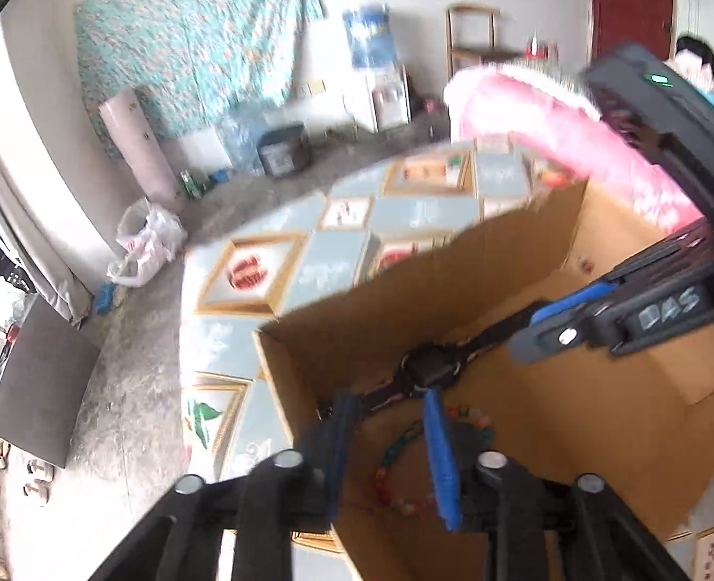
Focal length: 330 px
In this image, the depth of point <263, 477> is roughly 3 inches.
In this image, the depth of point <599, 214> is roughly 9 inches.
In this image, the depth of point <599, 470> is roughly 7 inches.
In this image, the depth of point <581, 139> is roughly 17 inches.
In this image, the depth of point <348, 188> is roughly 19 inches.
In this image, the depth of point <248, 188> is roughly 62 inches.
